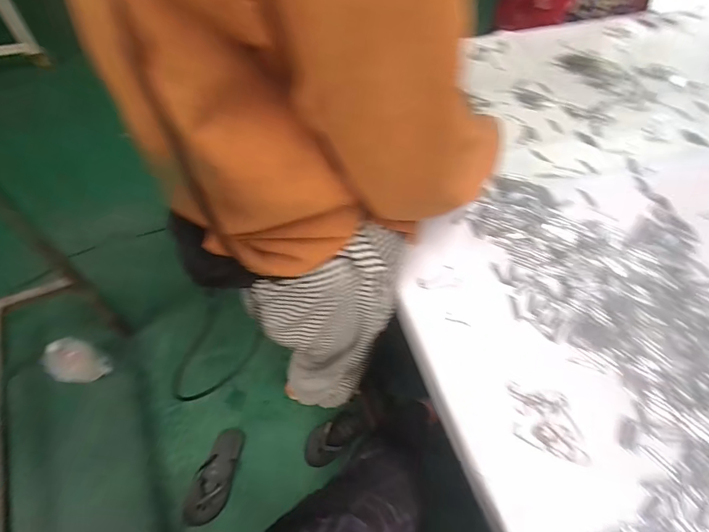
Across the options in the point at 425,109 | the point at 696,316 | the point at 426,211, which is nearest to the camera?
the point at 425,109

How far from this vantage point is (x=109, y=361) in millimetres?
1283

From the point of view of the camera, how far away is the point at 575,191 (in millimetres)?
671

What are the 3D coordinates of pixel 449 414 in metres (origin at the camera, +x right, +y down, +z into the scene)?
(0.110, 0.171, 0.474)

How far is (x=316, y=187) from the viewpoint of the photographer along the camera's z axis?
0.33 metres

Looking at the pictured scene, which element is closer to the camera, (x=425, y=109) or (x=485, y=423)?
(x=425, y=109)

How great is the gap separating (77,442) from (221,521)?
473 millimetres

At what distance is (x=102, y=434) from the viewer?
119.6 centimetres

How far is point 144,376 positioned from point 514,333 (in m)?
1.18

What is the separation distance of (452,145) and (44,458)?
139.7 centimetres

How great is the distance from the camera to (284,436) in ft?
4.02

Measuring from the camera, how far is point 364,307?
0.50 m

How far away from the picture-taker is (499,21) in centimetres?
128.0

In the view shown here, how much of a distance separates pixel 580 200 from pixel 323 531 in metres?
0.60

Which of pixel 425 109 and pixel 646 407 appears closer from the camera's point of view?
pixel 425 109

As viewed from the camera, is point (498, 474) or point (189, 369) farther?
point (189, 369)

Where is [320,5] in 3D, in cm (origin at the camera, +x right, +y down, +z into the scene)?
(-1.6, -12.6, 19.8)

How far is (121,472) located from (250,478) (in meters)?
0.36

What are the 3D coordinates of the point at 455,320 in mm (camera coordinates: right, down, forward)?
(130, 71, 532)

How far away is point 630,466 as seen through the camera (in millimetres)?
442

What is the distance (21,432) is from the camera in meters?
1.16

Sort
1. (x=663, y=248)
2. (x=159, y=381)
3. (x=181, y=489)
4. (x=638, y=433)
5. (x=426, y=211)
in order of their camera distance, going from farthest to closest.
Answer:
(x=159, y=381) → (x=181, y=489) → (x=663, y=248) → (x=638, y=433) → (x=426, y=211)

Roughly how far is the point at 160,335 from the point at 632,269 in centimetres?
130.4
